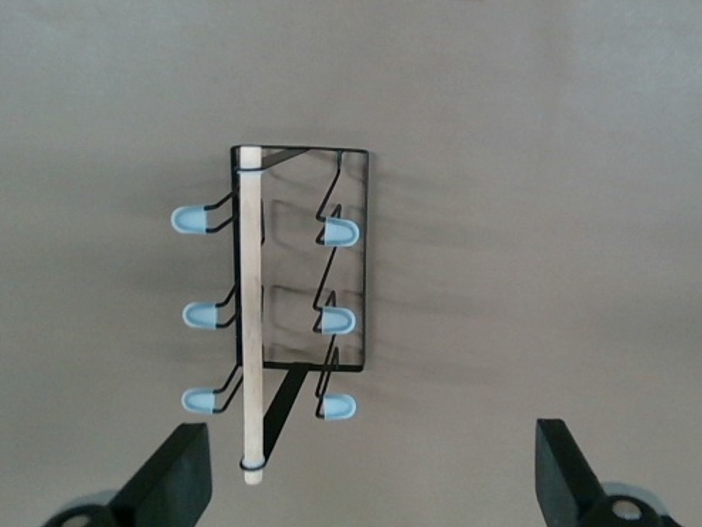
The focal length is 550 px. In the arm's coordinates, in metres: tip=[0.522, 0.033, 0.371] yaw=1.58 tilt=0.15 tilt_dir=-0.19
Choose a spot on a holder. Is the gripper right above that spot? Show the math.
Holder: pixel (339, 321)
Going straight down, the gripper lands at: (411, 194)
Error right in the image: about -0.051 m
Error up in the image: about -0.068 m
Image right, in the arm's axes = (cos(yaw), sin(yaw)) = (cos(1.58), sin(1.58)) = (-0.009, 1.000)
Image up, in the arm's axes = (-sin(yaw), cos(yaw)) = (-1.000, -0.009)
Move = error right * image right + error up * image up = -0.051 * (-0.009, 1.000) + (-0.068) * (-1.000, -0.009) = (0.068, -0.050) m
Target = tip + move = (0.522, 0.033) + (0.068, -0.050) = (0.590, -0.017) m
Distance to move = sqrt(0.068^2 + (-0.050)^2) = 0.084 m
Lined up (within 0.02 m)? 0.084 >= 0.02, so no
